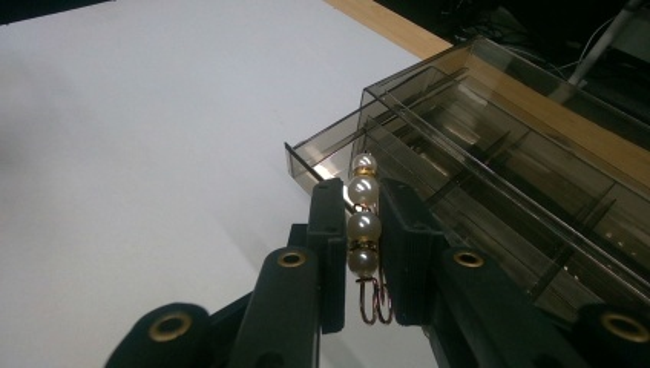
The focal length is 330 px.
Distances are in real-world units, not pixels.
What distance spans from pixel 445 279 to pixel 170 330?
0.050 meters

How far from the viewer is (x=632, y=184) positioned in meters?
0.229

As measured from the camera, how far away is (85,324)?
0.220 metres

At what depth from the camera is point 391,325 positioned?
0.232m

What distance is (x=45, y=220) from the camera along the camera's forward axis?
0.863 ft

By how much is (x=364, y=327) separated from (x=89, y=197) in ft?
0.809

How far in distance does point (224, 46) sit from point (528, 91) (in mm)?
345

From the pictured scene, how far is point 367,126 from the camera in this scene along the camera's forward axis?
0.747 feet

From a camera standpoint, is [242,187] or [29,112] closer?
[242,187]

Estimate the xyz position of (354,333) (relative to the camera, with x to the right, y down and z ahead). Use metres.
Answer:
(0.021, 0.103, 0.229)

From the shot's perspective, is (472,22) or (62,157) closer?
(62,157)

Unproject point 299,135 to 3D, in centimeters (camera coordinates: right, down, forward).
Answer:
(-2.5, -4.9, 33.8)

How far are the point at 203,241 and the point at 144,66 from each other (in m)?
0.251

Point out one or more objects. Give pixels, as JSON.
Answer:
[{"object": "organizer box", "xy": [529, 177]}]

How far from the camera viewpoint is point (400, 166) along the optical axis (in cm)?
22.3

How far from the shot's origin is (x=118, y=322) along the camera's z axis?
22.2 centimetres

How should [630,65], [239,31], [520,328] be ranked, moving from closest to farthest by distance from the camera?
[520,328] → [239,31] → [630,65]

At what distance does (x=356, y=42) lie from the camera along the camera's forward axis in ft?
1.458
